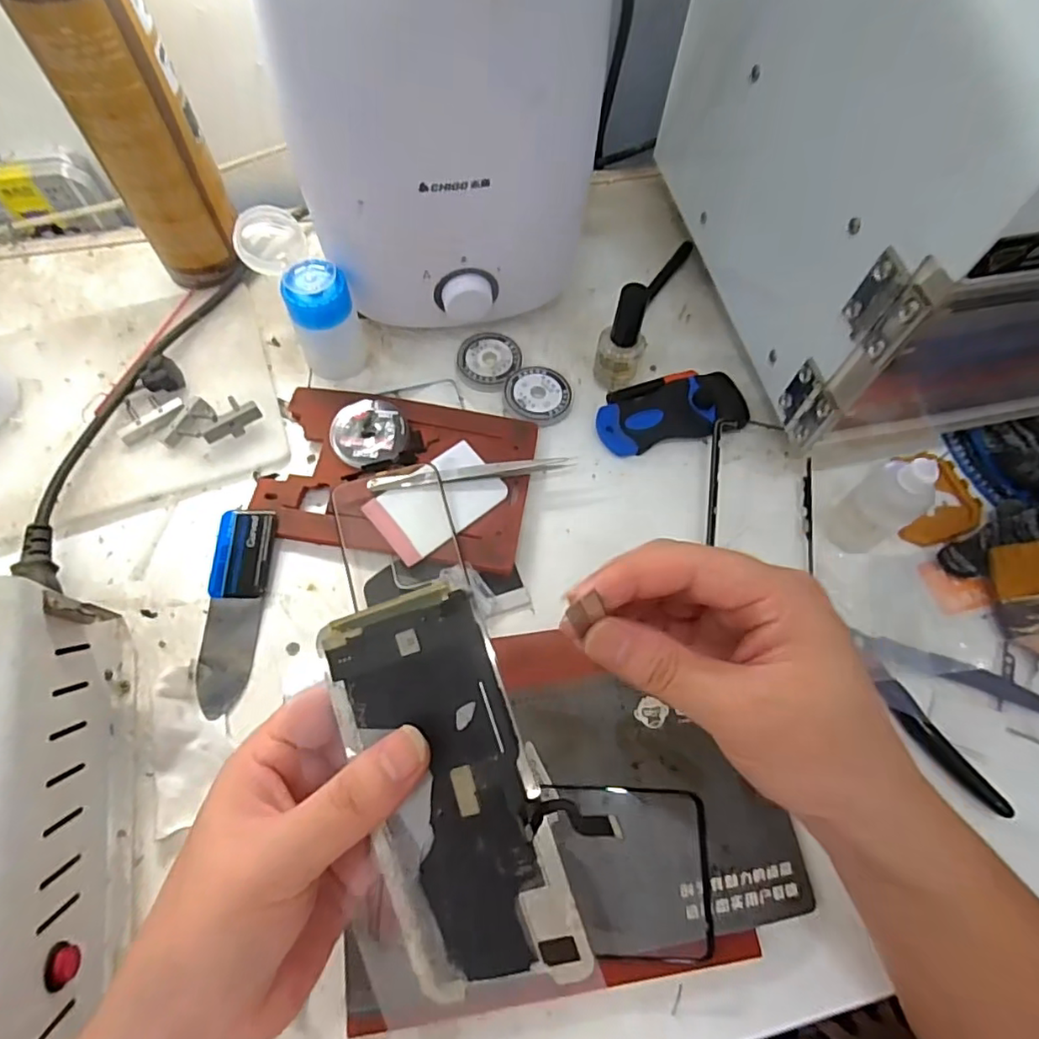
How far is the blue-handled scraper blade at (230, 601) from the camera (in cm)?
34.6
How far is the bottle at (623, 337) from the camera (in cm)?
39.7
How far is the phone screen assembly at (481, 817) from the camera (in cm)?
20.6
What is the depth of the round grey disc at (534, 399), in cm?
41.9
